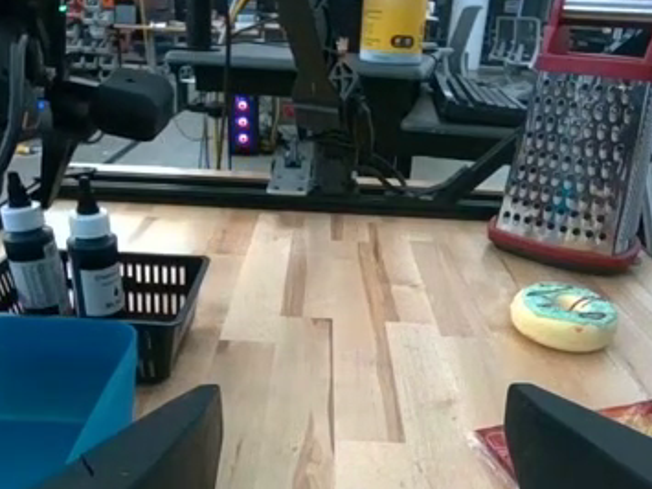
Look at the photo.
Distance from the fingertips to the black basket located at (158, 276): 38.0 cm.
Distance from the fingertips to the bottle located at (28, 239): 36.8 cm.
